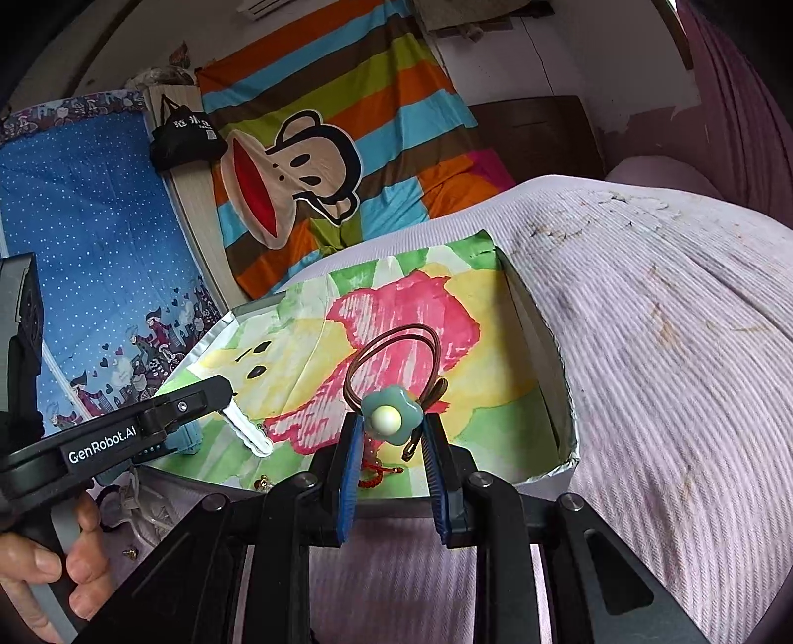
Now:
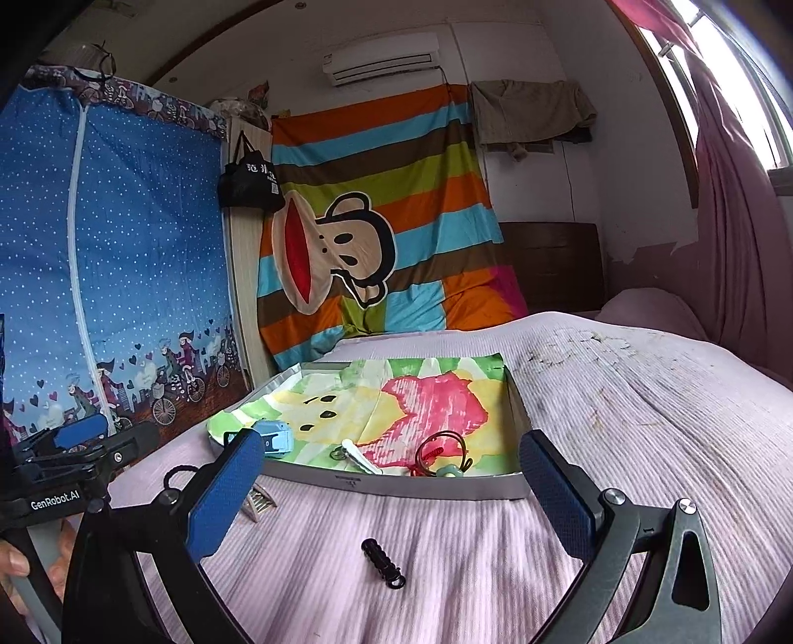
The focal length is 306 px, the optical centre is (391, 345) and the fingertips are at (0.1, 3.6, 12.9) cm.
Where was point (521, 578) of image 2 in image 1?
out of view
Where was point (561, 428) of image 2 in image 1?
[608, 341]
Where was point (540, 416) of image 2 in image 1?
[567, 320]
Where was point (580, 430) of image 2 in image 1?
[641, 343]
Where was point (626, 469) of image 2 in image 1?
[738, 430]
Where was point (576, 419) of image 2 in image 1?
[629, 322]
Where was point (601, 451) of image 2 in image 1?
[690, 389]
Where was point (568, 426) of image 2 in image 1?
[618, 337]
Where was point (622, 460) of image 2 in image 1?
[729, 409]
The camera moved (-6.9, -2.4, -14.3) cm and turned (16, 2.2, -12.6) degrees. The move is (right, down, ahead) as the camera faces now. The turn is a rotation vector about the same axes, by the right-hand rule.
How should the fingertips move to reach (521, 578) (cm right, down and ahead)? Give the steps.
Same point in image 1: out of view, so can't triangulate
Estimated depth ≈ 14.7 cm
Right of the camera ≈ 8.8 cm
Down from the camera ≈ 15.8 cm
From the fingertips = (right, down, depth) − fingertips = (8.8, 15.8, 14.7) − (0.1, 3.6, 12.9) = (8.7, 12.2, 1.8) cm
Between the fingers? no
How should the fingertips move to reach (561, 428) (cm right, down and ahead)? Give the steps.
Same point in image 1: (608, 341)
Lens distortion: too large to triangulate
Estimated depth ≈ 29.0 cm
Right of the camera ≈ 18.8 cm
Down from the camera ≈ 9.2 cm
From the fingertips = (right, down, depth) − fingertips = (18.8, 9.2, 29.0) − (0.1, 3.6, 12.9) = (18.7, 5.6, 16.1) cm
Between the fingers? no
